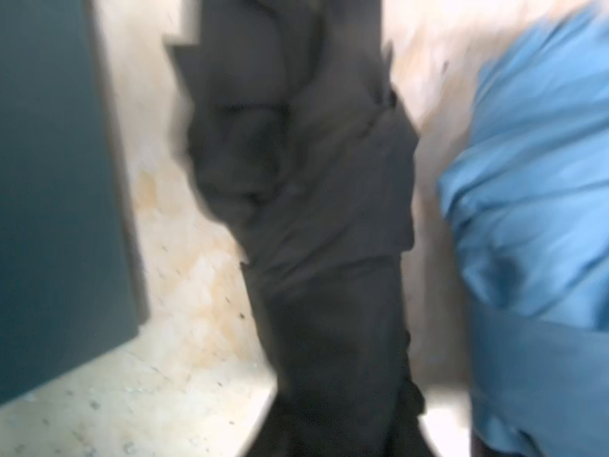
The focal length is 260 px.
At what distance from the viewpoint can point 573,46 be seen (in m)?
0.054

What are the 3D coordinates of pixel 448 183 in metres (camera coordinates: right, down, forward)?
(0.041, -0.012, 0.068)

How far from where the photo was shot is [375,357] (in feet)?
0.234

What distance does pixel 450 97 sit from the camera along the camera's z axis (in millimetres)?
90

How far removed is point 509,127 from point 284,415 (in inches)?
3.52

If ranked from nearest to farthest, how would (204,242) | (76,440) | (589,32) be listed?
(589,32) < (204,242) < (76,440)

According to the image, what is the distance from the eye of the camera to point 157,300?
0.127 meters

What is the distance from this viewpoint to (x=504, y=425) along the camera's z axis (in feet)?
0.217

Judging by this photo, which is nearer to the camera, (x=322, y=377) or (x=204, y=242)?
(x=322, y=377)

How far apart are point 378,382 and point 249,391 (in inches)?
2.93

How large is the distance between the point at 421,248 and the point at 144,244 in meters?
0.124

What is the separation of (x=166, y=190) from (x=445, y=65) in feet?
0.414

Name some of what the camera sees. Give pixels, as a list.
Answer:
- black umbrella (311, 198)

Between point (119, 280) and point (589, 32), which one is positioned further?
point (119, 280)

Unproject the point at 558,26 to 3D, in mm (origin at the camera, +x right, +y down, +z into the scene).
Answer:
(63, -47, 57)

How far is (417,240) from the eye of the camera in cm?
9.9

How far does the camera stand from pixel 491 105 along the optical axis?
64 millimetres

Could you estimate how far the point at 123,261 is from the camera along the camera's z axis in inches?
5.03
